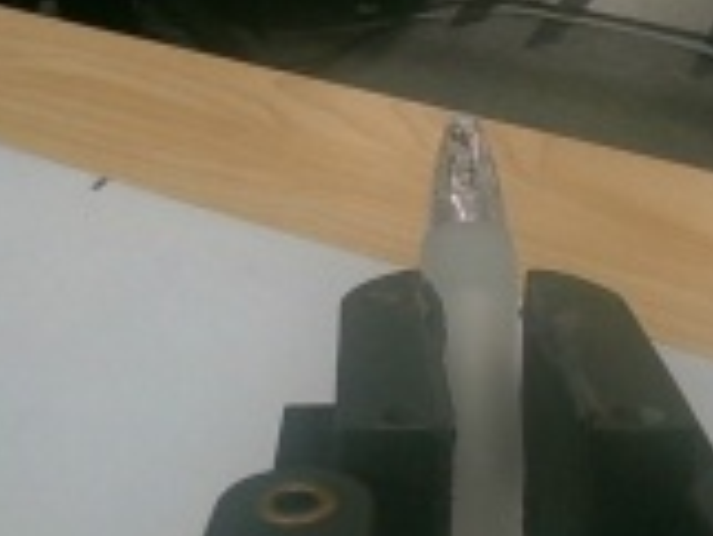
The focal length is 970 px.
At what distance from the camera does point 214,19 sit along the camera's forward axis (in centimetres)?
152.8

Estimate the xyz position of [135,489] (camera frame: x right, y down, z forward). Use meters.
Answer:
(-0.063, 0.063, 0.273)

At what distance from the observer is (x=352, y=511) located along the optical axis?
7.2cm

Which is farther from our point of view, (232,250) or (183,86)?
(183,86)

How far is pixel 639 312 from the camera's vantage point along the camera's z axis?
12.44 inches

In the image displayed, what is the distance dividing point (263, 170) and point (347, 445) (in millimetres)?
321

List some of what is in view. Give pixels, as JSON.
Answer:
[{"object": "thin clear plastic pen", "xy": [476, 307]}]

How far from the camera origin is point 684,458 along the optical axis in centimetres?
7.6

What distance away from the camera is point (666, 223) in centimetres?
34.4

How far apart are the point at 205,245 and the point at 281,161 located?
7.1cm

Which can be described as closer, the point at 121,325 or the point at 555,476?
the point at 555,476

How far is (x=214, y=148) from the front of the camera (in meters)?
0.407

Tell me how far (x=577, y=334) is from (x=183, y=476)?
0.201 metres

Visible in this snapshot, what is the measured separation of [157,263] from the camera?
1.098 ft

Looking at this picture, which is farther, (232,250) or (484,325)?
(232,250)

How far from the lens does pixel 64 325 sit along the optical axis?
320 mm

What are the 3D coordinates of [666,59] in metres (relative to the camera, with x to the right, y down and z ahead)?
(0.489, -0.325, 1.530)

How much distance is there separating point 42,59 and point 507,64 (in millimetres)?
1184
